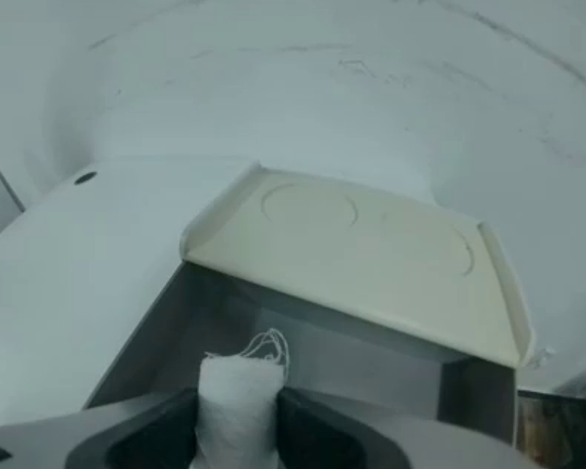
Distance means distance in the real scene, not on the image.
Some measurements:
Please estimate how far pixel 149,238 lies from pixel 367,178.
0.376m

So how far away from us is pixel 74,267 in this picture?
0.198m

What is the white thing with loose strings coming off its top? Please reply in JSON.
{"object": "white rolled or bundled cloth-like item"}

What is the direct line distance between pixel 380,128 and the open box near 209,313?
0.381m

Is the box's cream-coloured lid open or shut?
The lid is open.

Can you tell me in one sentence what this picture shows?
A gripper with dark fingers holds a white, cloth-like item with loose threads near an open box on a white surface with grey veining.

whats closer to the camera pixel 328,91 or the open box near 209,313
the open box near 209,313

